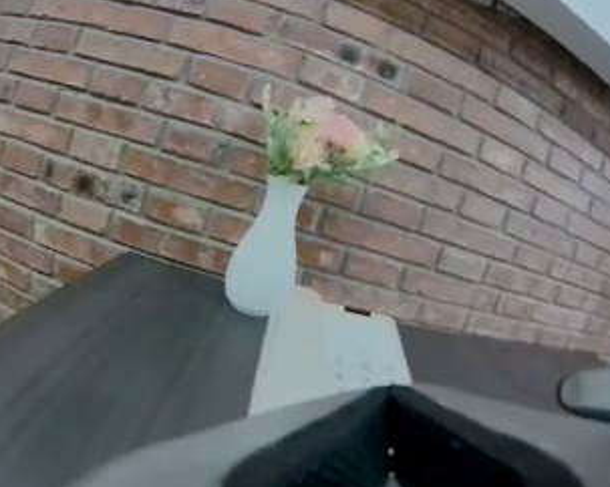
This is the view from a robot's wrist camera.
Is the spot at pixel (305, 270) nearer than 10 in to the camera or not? No
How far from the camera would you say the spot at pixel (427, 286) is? Around 22.8 in
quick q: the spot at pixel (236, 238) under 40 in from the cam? Yes
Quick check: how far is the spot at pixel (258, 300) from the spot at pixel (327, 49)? Around 17.3 in
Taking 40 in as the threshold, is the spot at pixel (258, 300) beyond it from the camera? No
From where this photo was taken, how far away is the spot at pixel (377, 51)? Around 18.9 in
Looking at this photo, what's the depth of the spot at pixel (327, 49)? Around 19.0 in
